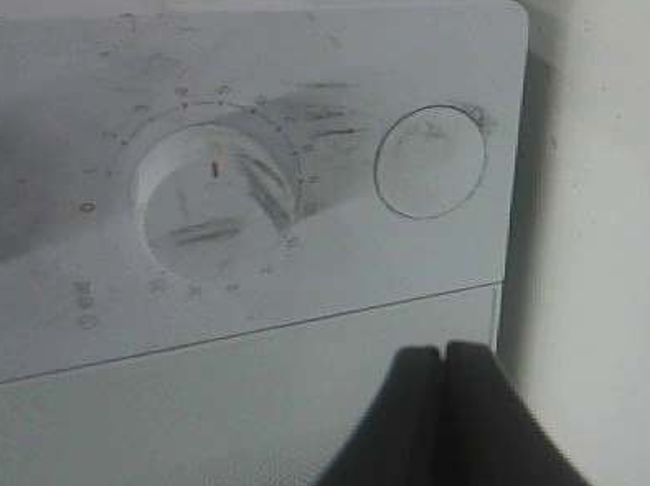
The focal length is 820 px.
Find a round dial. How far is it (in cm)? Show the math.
Location: (213, 195)
Edges: (132, 202), (296, 202)
Apparent size = 296 - 132 = 164 px
Physical size ≈ 3.7 cm
Distance = focal length * physical size / apparent size = 820 * 3.7 / 164 = 18.5 cm
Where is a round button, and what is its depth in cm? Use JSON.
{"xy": [433, 154], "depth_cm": 23.5}
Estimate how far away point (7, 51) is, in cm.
17.8
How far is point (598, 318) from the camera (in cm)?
25.2
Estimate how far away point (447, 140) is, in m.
0.23
